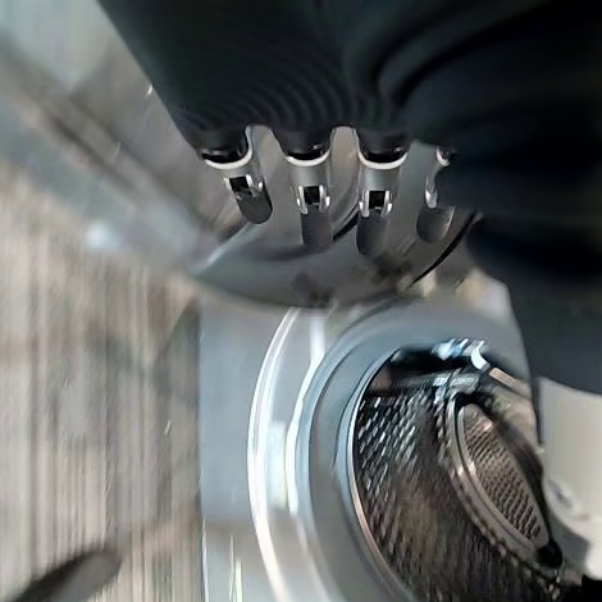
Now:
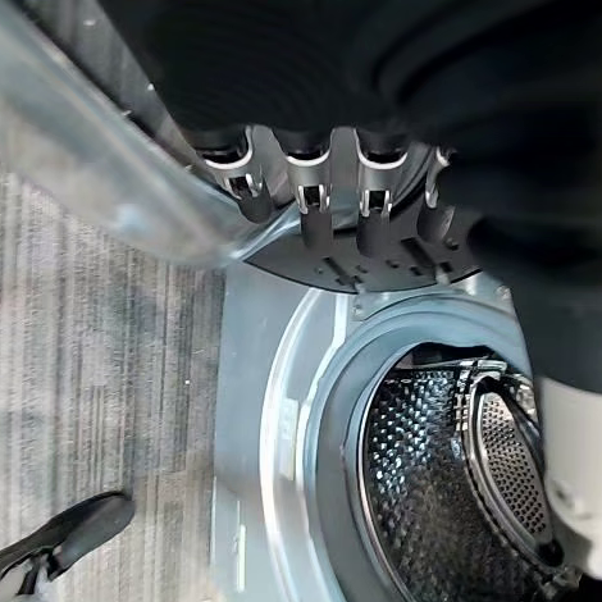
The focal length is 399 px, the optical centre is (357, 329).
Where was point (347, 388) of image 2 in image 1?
[332, 402]
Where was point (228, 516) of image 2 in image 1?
[222, 558]
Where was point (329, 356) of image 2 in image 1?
[311, 374]
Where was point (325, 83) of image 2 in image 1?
on the gripper
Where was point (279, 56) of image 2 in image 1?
on the gripper
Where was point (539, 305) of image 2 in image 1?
on the gripper
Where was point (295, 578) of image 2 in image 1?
out of view
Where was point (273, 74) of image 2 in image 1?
on the gripper
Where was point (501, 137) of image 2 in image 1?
on the gripper
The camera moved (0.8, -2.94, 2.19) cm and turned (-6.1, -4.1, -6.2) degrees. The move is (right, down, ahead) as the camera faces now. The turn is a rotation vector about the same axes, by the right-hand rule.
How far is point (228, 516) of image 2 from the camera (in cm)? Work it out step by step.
In image 1: (222, 558)
Lens distortion: small
With the camera's turn undone = (222, 558) rotated by (6.1, 4.1, 6.2) degrees = (239, 487)
Shift in y = 487 - 516 = -29 px
Pixels from centre = 487 - 329 = 158 px
Depth = (focal length * move down - pixels from centre * move ahead) / shift = (399 * (-2.94) - 158 * 2.19) / (-29) = (-1173.06 - 346.02) / (-29) = -1519.08 / (-29) = 52.4 cm
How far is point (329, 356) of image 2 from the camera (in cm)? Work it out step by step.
In image 1: (311, 374)
Lens distortion: small
With the camera's turn undone = (311, 374) rotated by (6.1, 4.1, 6.2) degrees = (338, 328)
Shift in y = 328 - 356 = -28 px
Pixels from centre = 328 - 329 = -1 px
Depth = (focal length * move down - pixels from centre * move ahead) / shift = (399 * (-2.94) - (-1) * 2.19) / (-28) = (-1173.06 - (-2.19)) / (-28) = -1170.87 / (-28) = 41.8 cm
